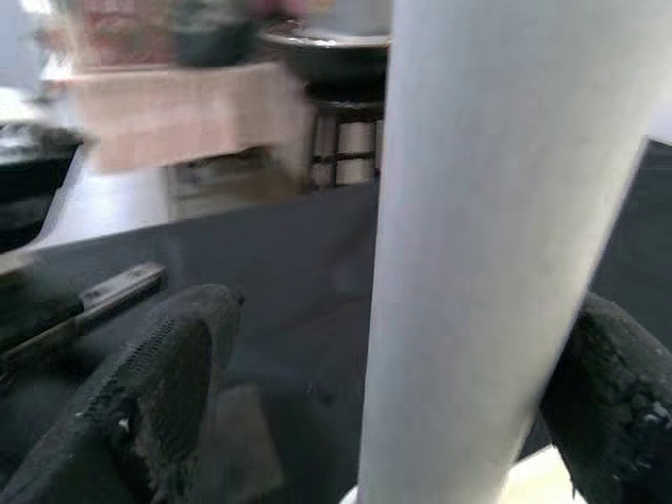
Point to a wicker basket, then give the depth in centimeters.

can't see any wicker basket

